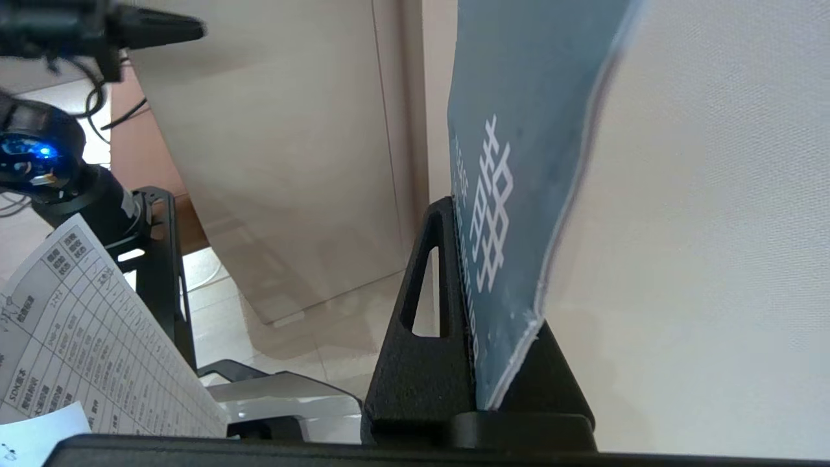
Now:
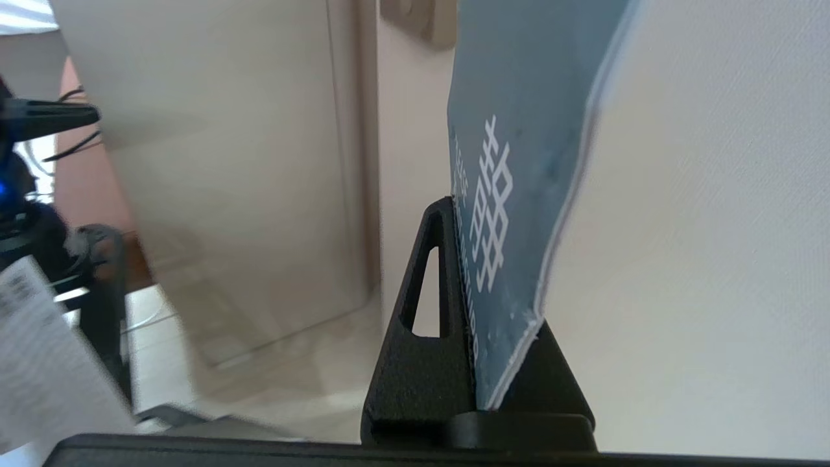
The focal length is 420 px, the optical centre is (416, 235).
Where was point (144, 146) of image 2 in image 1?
[189, 106]
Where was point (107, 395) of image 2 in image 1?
[170, 350]
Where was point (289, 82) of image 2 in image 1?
[329, 30]
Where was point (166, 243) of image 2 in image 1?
[217, 205]
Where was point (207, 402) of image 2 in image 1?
[264, 358]
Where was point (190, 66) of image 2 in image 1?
[227, 17]
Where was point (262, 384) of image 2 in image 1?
[316, 342]
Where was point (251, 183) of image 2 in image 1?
[296, 142]
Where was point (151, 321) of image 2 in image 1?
[210, 281]
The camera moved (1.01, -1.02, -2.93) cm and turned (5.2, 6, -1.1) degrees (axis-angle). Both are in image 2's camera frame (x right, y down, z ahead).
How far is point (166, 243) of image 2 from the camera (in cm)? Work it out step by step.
Match in image 1: (217, 205)
Lens distortion: small
With the camera's turn undone = (217, 205) rotated by (-5.2, -6, 1.1) degrees = (161, 238)
Disparity in x = 161 − 166 = -5 px, too small to triangulate
Depth by eye ≈ 74.0 cm
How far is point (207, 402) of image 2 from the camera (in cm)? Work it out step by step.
Match in image 1: (264, 358)
Lens distortion: small
With the camera's turn undone = (264, 358) rotated by (-5.2, -6, 1.1) degrees = (203, 404)
Disparity in x = 203 − 207 = -4 px, too small to triangulate
Depth by eye ≈ 98.6 cm
